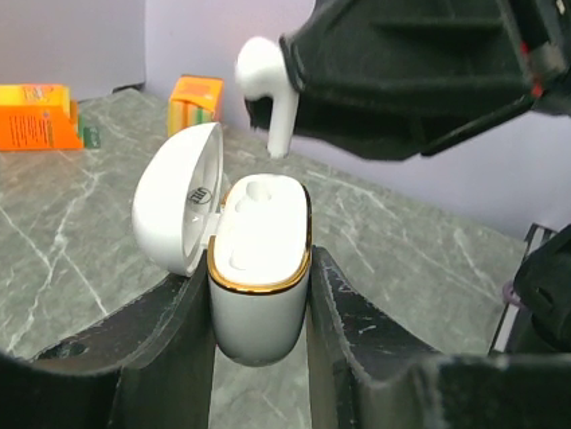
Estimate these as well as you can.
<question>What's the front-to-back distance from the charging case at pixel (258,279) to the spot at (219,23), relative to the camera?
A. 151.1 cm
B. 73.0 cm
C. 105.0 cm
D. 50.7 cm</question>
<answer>B</answer>
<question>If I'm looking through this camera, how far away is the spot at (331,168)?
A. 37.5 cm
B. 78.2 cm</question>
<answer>B</answer>
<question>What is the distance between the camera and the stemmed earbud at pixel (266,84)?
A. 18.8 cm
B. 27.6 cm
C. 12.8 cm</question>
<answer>C</answer>
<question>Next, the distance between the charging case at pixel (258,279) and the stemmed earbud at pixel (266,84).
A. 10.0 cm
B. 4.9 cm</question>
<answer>B</answer>
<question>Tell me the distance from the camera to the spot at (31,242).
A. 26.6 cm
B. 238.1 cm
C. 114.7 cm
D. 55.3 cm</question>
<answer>D</answer>
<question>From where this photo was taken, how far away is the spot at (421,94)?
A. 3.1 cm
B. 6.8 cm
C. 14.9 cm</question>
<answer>C</answer>
